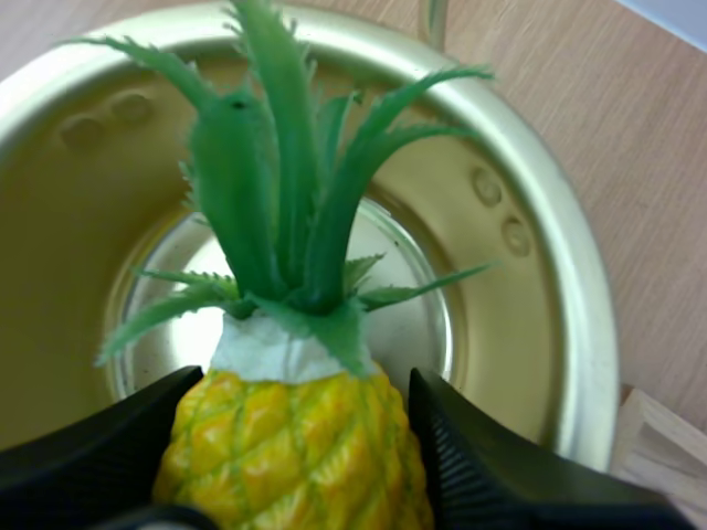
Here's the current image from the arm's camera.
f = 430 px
Q1. how far away is the yellow pineapple located at (299, 453) from the camera in this shot
Measure in metres.
A1. 0.075

Q2. Tell me the distance from the viewpoint to the surface at (77, 265). Measure in metres.
A2. 0.133

Q3. Identify the one closer to the camera: the surface at (132, 362) or the surface at (43, 25).
A3. surface at (132, 362)

Q4. Distance from camera: which is greater, the surface at (628, 314) or the surface at (55, 350)?
A4. surface at (628, 314)

Q5. How far is the surface at (97, 389) from where the picture was taken, in metres?
A5. 0.146

Q6. camera to the surface at (404, 286) distance pls
Measure in metres.
A6. 0.158

Q7. What is the Euclidean distance between the yellow pineapple located at (299, 453) and the surface at (628, 314), in metres?
A7. 0.146

